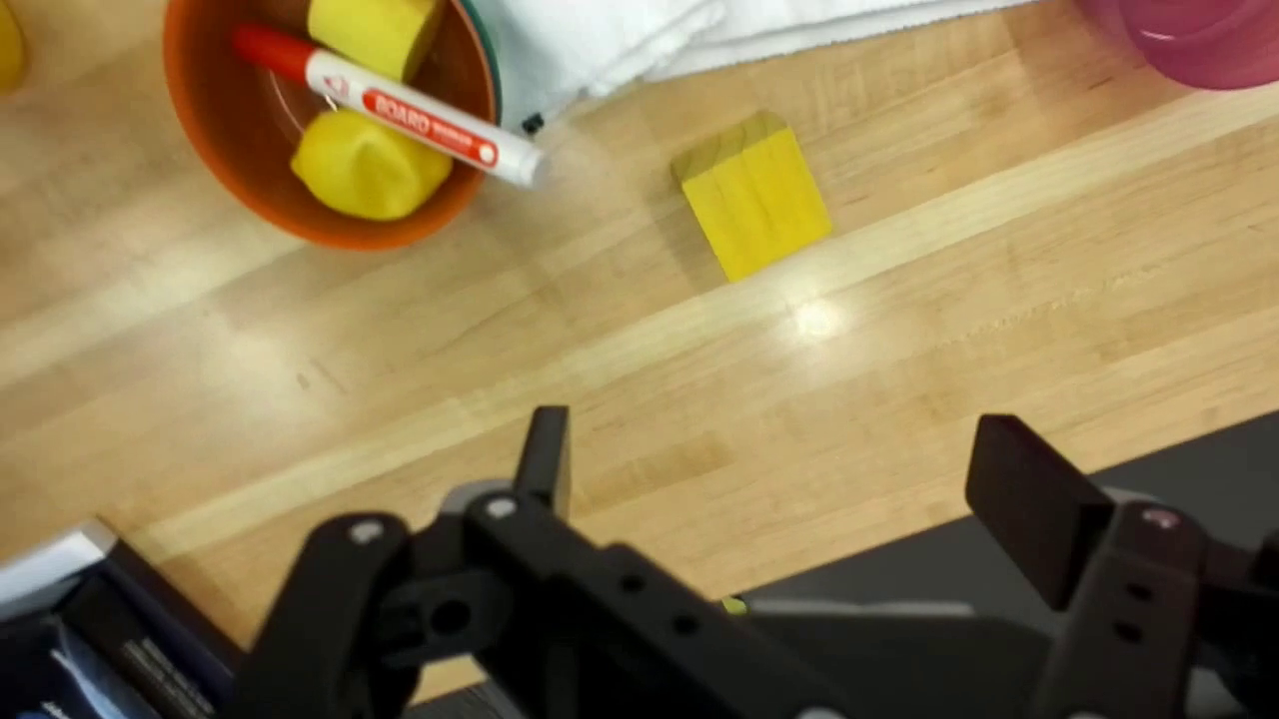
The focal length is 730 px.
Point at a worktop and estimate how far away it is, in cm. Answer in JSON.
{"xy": [620, 379], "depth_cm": 40.2}
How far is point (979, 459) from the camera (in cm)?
15.6
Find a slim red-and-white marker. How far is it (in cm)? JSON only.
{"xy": [401, 111], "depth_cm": 26.9}
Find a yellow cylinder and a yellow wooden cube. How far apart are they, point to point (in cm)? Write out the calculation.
Yellow cylinder: at (374, 31), depth ≈ 26.7 cm
Yellow wooden cube: at (759, 205), depth ≈ 31.3 cm
Difference in the image plane ≈ 15.7 cm
Depth difference = 31.3 − 26.7 = 4.6 cm
Straight-line distance = √(difference in the image plane² + depth difference²) = √(15.7² + 4.6²) = 16.4 cm
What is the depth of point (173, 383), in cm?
39.2
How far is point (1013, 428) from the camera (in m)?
0.146
